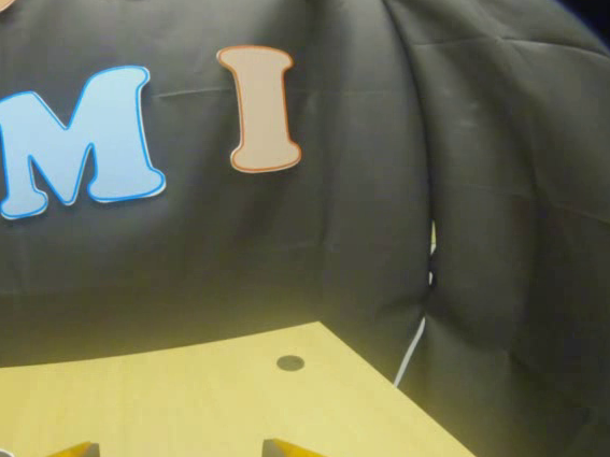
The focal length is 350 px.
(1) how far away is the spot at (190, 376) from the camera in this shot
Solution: 52.9 cm.
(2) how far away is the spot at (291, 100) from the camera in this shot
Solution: 65.0 cm.
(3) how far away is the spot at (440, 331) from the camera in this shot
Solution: 73.9 cm.
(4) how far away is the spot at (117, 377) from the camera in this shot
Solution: 50.2 cm.
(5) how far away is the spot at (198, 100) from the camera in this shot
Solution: 57.6 cm.
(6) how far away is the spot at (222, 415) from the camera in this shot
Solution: 43.1 cm.
